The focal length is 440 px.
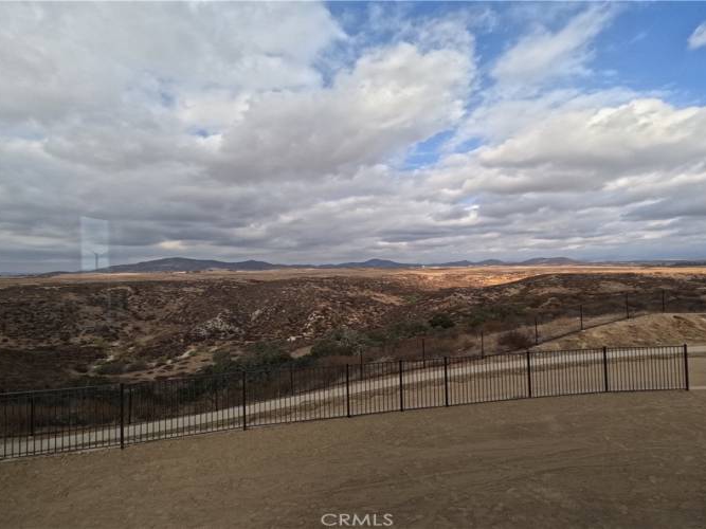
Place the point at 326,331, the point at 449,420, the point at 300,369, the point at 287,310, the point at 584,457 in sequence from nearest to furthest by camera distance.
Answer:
1. the point at 584,457
2. the point at 449,420
3. the point at 300,369
4. the point at 326,331
5. the point at 287,310

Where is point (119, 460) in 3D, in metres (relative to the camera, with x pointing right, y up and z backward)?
(-5.17, -4.36, -9.98)

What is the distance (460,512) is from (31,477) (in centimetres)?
863

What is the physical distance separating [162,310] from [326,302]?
1971cm

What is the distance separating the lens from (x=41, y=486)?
28.8ft

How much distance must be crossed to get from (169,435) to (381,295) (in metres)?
54.9

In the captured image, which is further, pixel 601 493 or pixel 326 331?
pixel 326 331

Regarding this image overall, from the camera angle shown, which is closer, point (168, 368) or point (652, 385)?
point (652, 385)

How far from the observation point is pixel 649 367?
56.9 ft

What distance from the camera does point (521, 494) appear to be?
7155mm

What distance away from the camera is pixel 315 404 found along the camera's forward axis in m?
14.8

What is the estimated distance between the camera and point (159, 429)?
12.7 m

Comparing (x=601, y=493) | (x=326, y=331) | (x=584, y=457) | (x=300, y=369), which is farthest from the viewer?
(x=326, y=331)

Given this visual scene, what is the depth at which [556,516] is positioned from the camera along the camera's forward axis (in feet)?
21.1

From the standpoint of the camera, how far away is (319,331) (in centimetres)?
4150

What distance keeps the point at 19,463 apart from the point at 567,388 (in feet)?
51.2

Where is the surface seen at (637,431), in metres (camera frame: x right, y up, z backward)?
(6.56, -3.85, -10.04)

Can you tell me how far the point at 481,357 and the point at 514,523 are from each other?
11735 millimetres

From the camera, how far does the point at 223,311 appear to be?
170 ft

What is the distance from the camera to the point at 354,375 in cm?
2044

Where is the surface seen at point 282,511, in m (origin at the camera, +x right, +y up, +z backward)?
(-1.11, -3.91, -7.03)

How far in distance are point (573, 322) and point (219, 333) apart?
30871 mm
